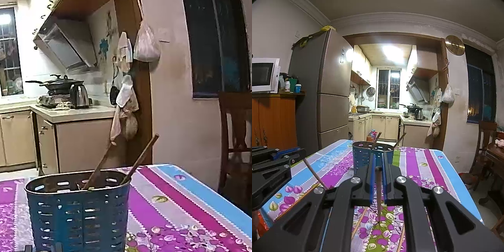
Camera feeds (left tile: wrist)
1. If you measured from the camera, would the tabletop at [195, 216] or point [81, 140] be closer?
tabletop at [195, 216]
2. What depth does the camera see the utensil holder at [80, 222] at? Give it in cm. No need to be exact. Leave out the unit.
35
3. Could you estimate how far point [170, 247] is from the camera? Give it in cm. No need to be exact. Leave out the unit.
45
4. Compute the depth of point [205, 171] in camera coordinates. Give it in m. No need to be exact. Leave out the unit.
2.03
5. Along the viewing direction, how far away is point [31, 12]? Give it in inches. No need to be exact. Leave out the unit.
125
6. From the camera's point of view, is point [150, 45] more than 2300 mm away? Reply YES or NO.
NO
